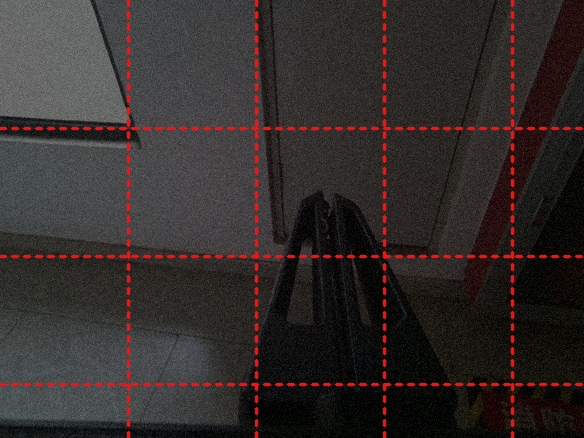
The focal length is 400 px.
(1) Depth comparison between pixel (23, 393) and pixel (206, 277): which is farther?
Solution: pixel (206, 277)
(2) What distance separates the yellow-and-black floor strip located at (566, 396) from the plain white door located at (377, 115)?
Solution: 0.99 m
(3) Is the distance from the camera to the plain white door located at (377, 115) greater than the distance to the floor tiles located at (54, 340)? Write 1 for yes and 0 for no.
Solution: 0
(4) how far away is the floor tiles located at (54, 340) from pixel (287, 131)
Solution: 1.07 m
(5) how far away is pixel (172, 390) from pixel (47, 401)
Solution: 0.39 m
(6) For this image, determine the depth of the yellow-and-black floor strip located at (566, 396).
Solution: 1.14 m
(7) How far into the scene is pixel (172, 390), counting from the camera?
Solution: 1.21 m
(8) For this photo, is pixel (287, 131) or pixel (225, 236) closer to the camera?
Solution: pixel (287, 131)
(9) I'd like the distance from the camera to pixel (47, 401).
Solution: 1.20 m
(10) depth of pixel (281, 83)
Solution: 1.06 m
